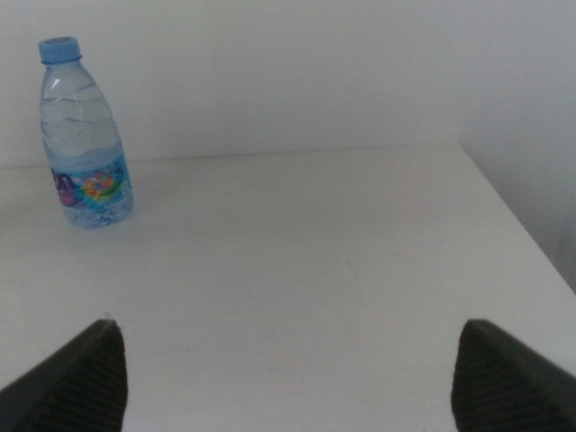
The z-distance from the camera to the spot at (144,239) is 19.2 inches.
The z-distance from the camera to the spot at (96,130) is 18.6 inches.
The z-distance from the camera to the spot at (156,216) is 20.6 inches.
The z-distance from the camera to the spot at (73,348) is 3.9 inches.
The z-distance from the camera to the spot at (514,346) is 4.1 inches.
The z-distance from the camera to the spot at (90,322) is 15.3 inches.
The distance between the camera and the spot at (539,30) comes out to 23.6 inches.
